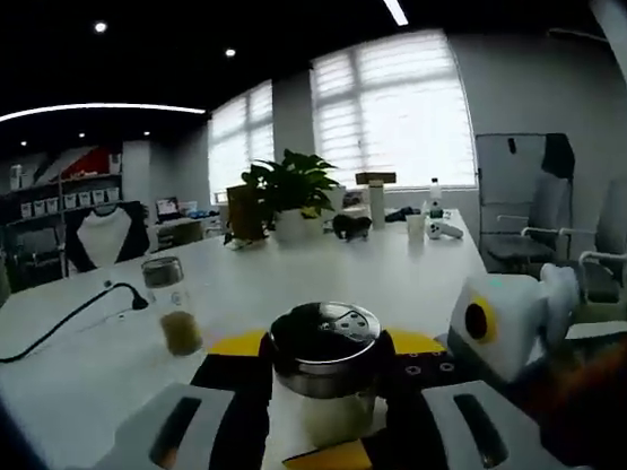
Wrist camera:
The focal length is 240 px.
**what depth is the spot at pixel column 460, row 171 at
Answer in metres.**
Roughly 1.854 metres.

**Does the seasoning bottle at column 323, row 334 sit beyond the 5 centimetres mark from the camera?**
Yes.

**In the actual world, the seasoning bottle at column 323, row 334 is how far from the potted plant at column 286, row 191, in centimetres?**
Roughly 84.5 centimetres.

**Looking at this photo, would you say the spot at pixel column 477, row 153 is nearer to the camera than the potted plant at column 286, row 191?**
No.

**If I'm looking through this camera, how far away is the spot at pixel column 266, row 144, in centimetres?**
Roughly 313.1 centimetres.

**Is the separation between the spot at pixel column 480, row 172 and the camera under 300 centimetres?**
Yes.

